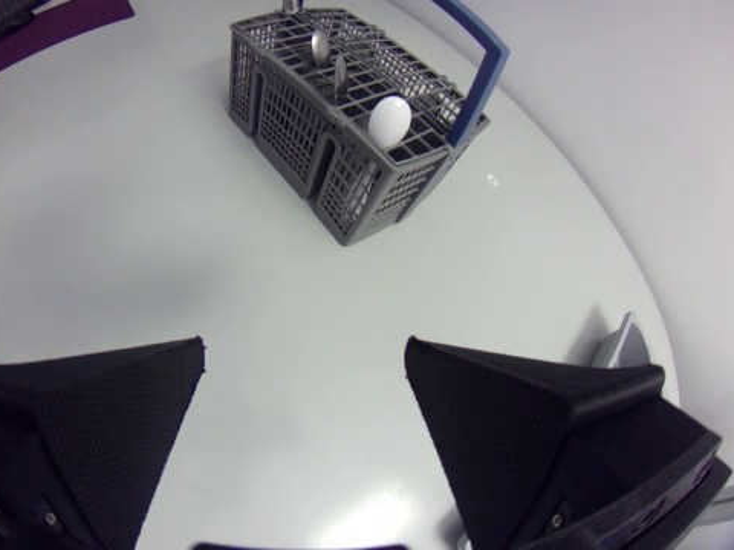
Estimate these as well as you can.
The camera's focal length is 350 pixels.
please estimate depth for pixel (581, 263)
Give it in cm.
45.0 cm.

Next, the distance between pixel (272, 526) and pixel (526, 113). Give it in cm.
75.4 cm.

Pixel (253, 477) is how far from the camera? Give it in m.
0.216 m.

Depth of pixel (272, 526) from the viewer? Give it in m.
0.205 m.

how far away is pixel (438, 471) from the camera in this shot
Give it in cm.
26.5 cm.

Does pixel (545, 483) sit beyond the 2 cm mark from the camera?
Yes.

